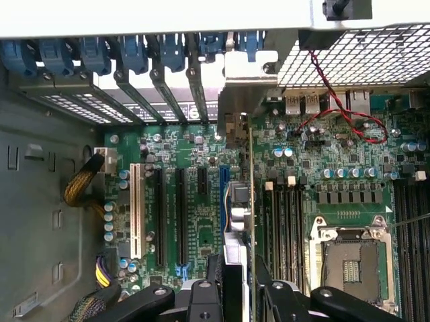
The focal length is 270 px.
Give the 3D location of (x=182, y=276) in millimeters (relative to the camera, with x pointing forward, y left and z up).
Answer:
(245, 30, -105)

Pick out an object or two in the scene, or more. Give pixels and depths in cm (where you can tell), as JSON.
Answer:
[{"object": "bare processor socket", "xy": [350, 259], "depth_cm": 24.4}, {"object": "gpu", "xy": [239, 201]}, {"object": "green motherboard", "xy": [201, 235], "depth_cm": 25.1}]

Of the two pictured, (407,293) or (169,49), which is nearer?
(169,49)

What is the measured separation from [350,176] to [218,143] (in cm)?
12.9

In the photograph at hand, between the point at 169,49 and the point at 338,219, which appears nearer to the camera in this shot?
the point at 169,49

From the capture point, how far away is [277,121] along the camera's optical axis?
0.255 metres

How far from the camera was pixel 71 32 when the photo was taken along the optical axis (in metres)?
0.106

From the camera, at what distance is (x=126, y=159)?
10.11 inches

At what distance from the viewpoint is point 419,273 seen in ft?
0.793

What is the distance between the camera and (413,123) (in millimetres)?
252

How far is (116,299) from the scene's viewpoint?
19.6 cm

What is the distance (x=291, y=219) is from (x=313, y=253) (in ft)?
0.125

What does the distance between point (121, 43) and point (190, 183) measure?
0.148m

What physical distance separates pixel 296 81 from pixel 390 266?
0.632 ft

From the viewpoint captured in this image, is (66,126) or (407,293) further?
(407,293)

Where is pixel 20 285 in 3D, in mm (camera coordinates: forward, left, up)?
(157, 116, -73)

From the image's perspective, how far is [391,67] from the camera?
183 mm

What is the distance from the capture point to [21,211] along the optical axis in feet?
0.521
